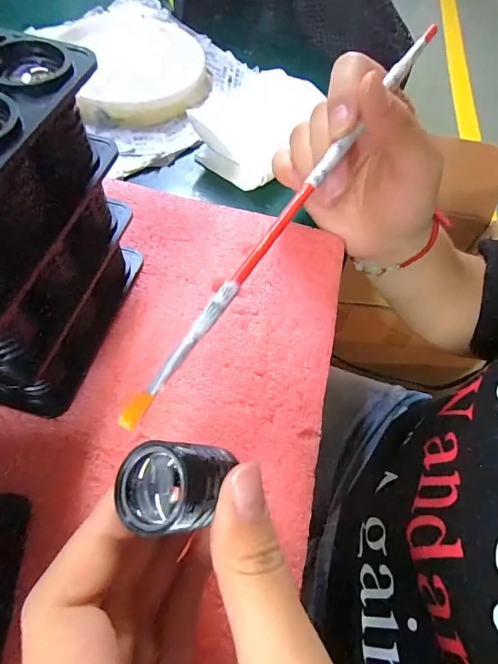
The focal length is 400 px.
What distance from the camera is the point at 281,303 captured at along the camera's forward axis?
21.7 cm

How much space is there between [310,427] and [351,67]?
0.535 feet

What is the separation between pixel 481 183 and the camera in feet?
3.14

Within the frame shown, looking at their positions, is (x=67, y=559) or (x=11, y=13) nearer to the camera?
(x=67, y=559)

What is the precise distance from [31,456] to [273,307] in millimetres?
133

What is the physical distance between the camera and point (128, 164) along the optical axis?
270 mm

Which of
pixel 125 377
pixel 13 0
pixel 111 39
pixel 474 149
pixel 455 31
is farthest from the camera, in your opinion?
pixel 455 31

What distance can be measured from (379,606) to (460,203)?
99.8 cm

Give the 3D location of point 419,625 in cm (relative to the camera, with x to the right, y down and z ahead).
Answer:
(10.3, 17.6, 24.0)

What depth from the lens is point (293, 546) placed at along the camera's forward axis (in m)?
0.16

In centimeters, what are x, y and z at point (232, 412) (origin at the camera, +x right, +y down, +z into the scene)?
(-0.8, 3.7, 18.4)

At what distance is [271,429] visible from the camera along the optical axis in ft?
0.59

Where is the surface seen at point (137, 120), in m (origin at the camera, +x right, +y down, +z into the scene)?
(-0.079, -0.151, 0.285)

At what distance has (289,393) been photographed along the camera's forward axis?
191mm

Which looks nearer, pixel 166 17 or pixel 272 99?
pixel 272 99

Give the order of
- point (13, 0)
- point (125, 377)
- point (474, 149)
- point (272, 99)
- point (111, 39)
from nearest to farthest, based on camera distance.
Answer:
point (125, 377) → point (272, 99) → point (111, 39) → point (13, 0) → point (474, 149)

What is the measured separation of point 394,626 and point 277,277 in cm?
22.9

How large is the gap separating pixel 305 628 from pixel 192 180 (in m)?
0.25

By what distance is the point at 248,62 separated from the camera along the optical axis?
34.9 cm

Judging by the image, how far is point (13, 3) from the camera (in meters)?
0.41

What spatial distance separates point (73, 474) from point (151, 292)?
9.6cm

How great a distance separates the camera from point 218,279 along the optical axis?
220 millimetres

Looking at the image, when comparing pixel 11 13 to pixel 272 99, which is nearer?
pixel 272 99
